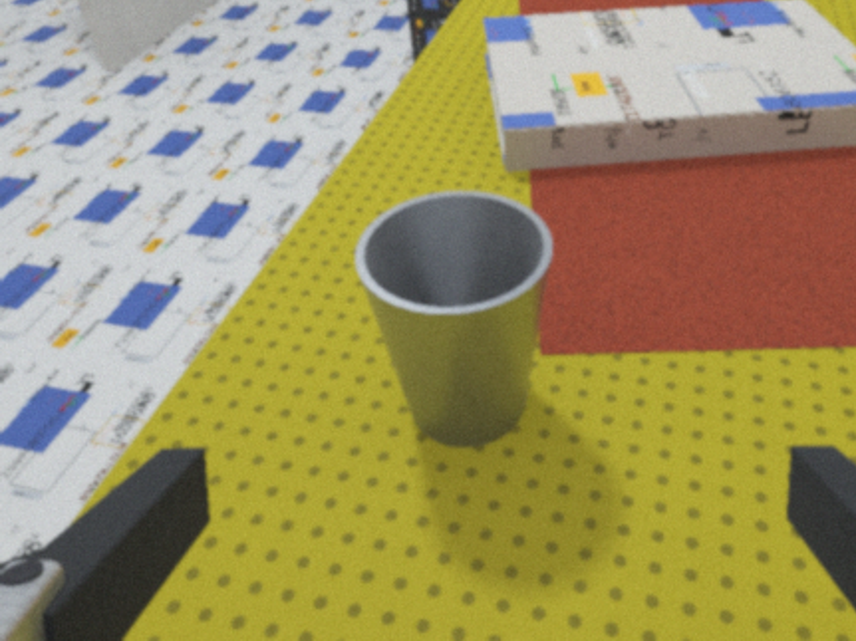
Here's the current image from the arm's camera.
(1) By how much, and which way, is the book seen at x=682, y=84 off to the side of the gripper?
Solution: Right by 11.5 centimetres.
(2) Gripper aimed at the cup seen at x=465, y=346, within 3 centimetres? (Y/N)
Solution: Y.
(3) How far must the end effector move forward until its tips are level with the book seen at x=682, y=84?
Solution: 35.9 centimetres.
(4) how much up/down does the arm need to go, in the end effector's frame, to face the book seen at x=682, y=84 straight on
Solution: Up by 9.0 centimetres.
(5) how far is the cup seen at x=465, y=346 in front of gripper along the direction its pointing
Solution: 11.7 centimetres.
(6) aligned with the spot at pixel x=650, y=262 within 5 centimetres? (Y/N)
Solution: N.
